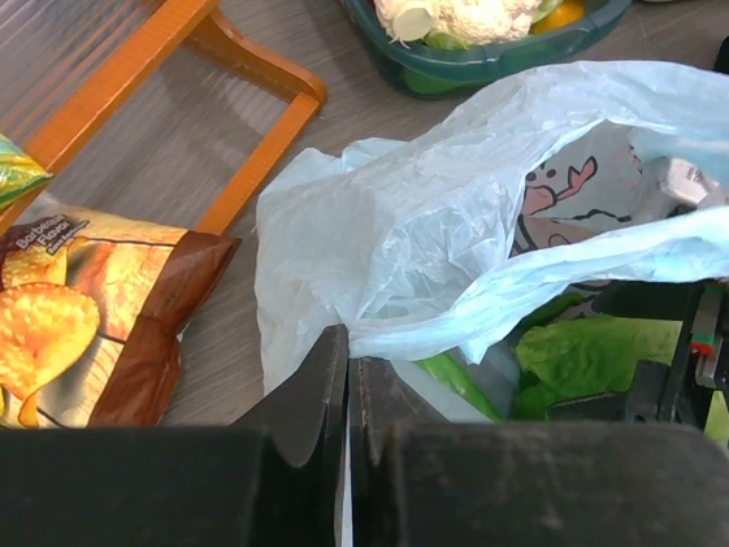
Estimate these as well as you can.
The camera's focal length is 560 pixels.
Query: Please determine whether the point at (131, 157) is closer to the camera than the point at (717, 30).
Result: Yes
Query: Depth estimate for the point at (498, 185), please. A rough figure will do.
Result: 15 cm or so.
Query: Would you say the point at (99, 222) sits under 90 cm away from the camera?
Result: Yes
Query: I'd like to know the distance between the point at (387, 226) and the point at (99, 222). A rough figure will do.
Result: roughly 27 cm
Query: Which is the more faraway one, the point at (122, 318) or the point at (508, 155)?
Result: That would be the point at (122, 318).
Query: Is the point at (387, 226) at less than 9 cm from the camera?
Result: No
